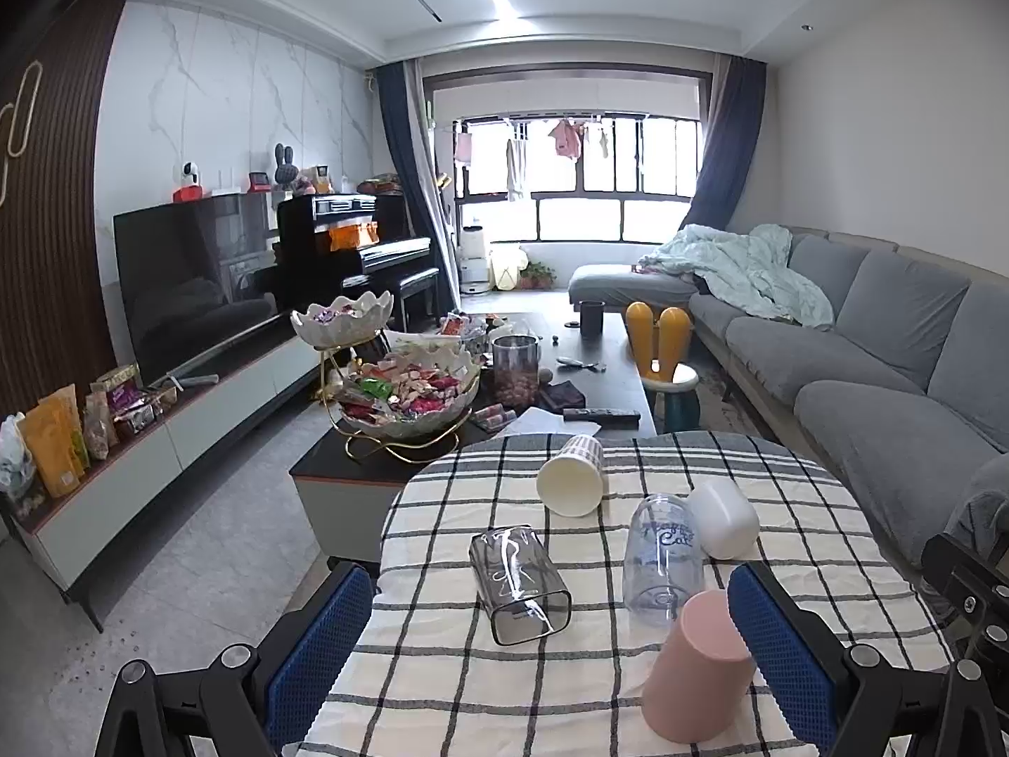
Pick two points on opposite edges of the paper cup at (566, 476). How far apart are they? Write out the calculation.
Real size: about 7.4 cm
Endpoints: (536, 476), (603, 476)
Size in the image = 603 - 536 = 67 px
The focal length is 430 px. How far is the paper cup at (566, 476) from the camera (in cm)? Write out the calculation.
Depth = focal length * real size / size in the image = 430 * 7.4 / 67 = 47.5 cm
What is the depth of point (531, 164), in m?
3.941
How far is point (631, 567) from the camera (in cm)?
35.3
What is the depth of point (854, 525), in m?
0.442
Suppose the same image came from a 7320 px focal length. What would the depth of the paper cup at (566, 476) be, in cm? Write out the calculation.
Depth = focal length * real size / size in the image = 7320 * 7.4 / 67 = 808.5 cm
